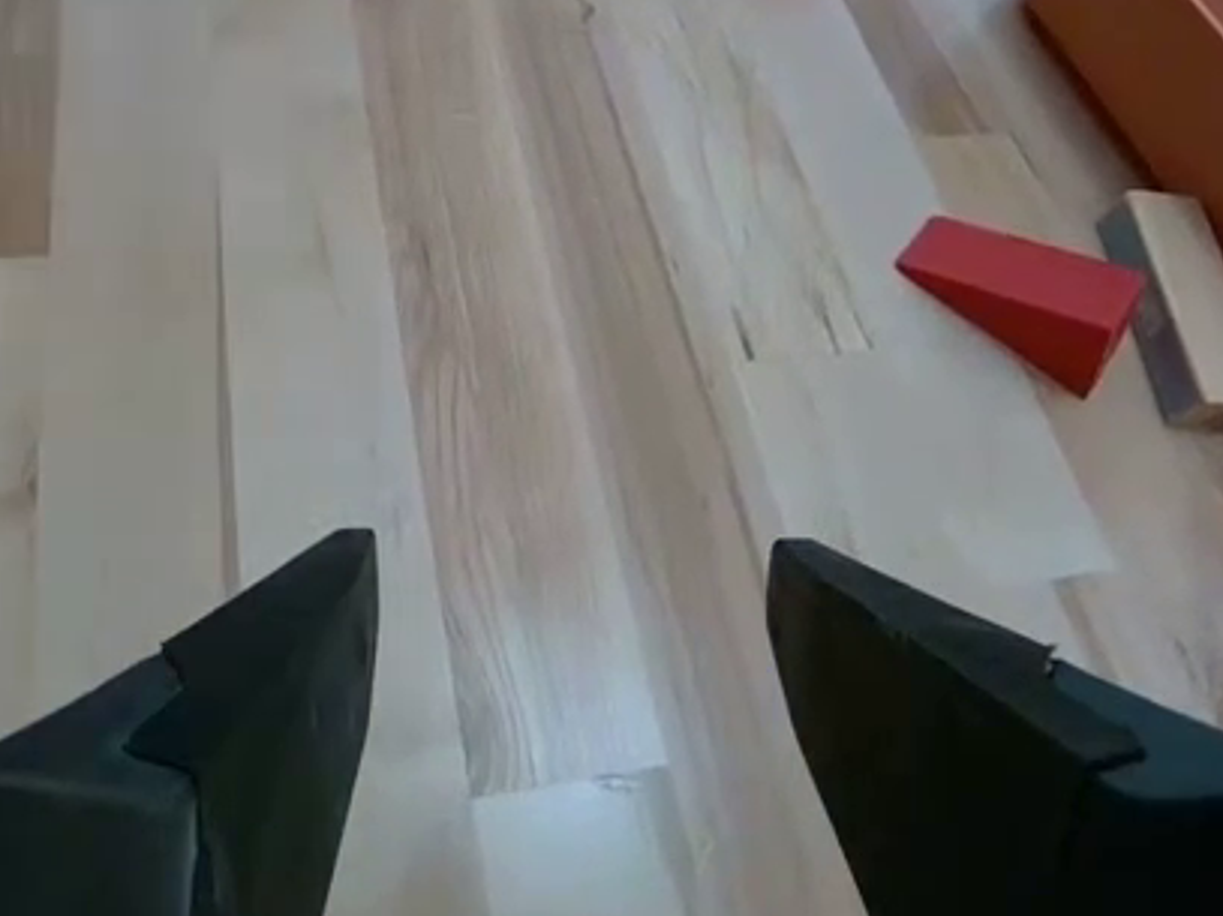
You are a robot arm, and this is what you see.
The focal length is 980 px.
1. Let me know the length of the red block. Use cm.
~6.2cm.
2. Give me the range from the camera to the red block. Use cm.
~27.1cm.
